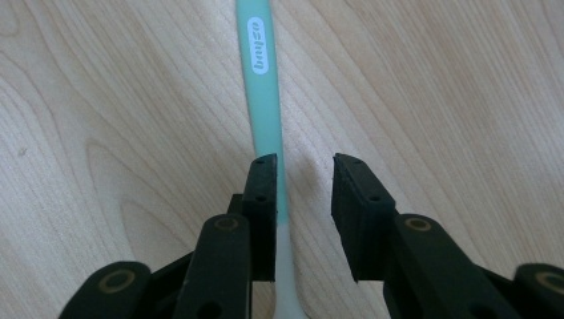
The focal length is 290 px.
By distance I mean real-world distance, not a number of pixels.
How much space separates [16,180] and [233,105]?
9.6cm

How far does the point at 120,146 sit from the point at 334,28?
0.109m

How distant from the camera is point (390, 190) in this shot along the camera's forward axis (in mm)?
136

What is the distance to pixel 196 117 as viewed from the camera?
0.417 ft

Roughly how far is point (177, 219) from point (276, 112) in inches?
2.52

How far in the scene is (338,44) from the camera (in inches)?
5.26

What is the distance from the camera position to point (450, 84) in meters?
0.139

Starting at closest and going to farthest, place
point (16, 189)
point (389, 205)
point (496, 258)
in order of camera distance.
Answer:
1. point (389, 205)
2. point (16, 189)
3. point (496, 258)

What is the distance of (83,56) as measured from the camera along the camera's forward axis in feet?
0.402

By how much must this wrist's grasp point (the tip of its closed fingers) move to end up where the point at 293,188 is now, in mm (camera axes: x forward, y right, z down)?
(20, -3, 7)

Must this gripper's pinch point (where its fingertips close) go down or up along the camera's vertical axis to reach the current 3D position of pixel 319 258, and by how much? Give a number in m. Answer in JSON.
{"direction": "down", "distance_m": 0.039}

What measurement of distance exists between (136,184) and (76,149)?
0.029m

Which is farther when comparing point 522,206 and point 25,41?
point 522,206

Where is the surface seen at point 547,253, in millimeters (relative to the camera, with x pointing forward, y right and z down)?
(144, 134, 47)

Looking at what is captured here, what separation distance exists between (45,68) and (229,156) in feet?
0.280

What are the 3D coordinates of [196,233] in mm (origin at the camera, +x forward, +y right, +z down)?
(128, -38, 33)

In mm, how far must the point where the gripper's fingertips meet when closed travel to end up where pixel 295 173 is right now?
20

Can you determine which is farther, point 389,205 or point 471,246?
point 471,246

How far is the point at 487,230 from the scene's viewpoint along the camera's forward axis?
0.463 ft

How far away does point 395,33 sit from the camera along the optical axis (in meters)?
0.137

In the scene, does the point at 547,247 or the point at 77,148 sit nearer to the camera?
the point at 77,148

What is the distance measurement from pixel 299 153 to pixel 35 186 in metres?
0.114

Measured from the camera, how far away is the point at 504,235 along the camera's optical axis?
0.466 ft

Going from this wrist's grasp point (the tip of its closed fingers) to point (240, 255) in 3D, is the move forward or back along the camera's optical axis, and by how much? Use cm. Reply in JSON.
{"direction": "back", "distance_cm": 5.3}

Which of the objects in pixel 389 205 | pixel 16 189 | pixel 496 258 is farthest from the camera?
pixel 496 258

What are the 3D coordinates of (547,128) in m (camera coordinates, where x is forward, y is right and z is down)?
(0.145, 0.134, -0.016)

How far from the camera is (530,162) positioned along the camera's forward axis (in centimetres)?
14.4
